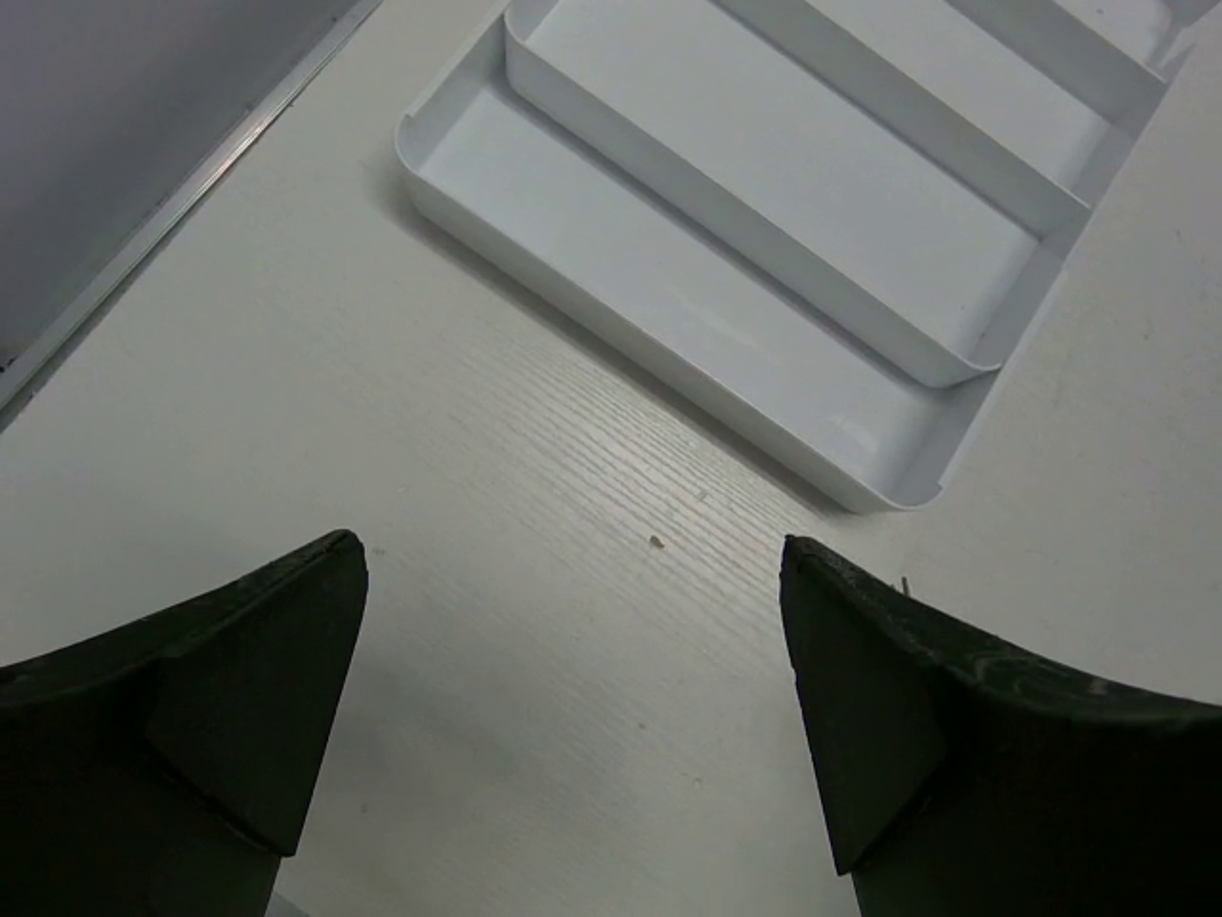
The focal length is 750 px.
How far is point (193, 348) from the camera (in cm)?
32.3
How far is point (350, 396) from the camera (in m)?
0.33
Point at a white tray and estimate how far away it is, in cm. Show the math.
Location: (520, 190)
Edge pixels: (429, 92), (952, 466)
Size in pixels = √((952 − 429)² + (466 − 92)²) = 643 px
Physical size ≈ 26.7 cm
Distance = focal length × physical size / size in pixels = 750 × 26.7 / 643 = 31.1 cm
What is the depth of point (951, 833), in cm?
7.6
